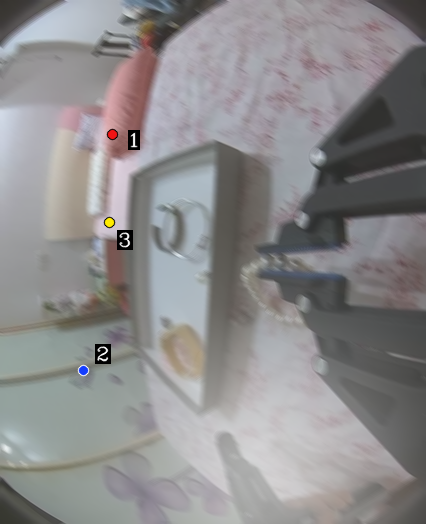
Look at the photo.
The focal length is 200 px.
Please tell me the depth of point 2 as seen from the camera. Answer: It's about 112.5 centimeters away.
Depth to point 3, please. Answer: I'd estimate 145.1 centimeters.
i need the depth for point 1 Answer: Roughly 83.7 centimeters.
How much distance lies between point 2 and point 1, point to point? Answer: Best guess: 159.2 centimeters.
